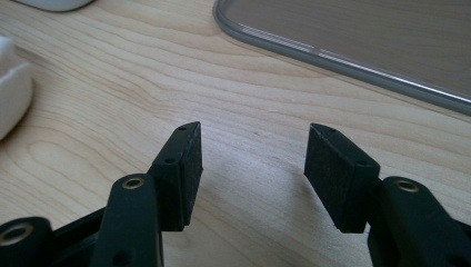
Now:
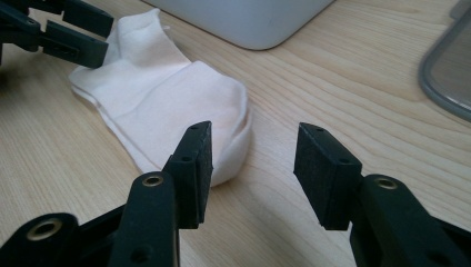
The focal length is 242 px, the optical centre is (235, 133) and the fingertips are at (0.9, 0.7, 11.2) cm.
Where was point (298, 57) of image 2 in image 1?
[108, 12]
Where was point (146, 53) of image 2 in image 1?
out of view
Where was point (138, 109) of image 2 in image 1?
out of view
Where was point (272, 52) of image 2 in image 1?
[82, 12]
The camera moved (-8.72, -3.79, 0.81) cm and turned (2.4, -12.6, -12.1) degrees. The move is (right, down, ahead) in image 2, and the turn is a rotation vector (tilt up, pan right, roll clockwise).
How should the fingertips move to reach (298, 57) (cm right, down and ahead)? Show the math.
Same point in image 1: (108, 12)
Lens distortion: small
Corrected for the turn = (108, 12) rotated by (-2.4, 12.6, 12.1) degrees = (195, 16)
Shift in x = 195 − 298 = -103 px
Pixels from centre = 195 − 235 = -40 px
Depth = (focal length × move right − pixels from centre × move ahead) ÷ shift = (242 × (-8.72) − (-40) × 0.81) ÷ (-103) = (-2110.24 − (-32.4)) ÷ (-103) = -2077.84 ÷ (-103) = 20.2 cm
Right of the camera = (x − centre x) × depth ÷ focal length = (298 − 235) × 20.2 ÷ 242 = 5.3 cm
Down from the camera = (y − centre y) × depth ÷ focal length = (57 − 133) × 20.2 ÷ 242 = -6.3 cm
Offset = (right, down, depth) − fingertips = (5.3, -6.3, 20.2) − (0.9, 0.7, 11.2) = (4.4, -7.0, 9.0) cm
Is that point where the fingertips would close? no
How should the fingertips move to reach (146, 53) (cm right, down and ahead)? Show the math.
Same point in image 1: out of view, so can't triangulate
Depth by eye ≈ 19.2 cm
Right of the camera = (x − centre x) × depth ÷ focal length = (146 − 235) × 19.2 ÷ 242 = -7.1 cm
Down from the camera = (y − centre y) × depth ÷ focal length = (53 − 133) × 19.2 ÷ 242 = -6.3 cm
Offset = (right, down, depth) − fingertips = (-7.1, -6.3, 19.2) − (0.9, 0.7, 11.2) = (-8.0, -7.0, 8.0) cm
Is that point where the fingertips would close? no
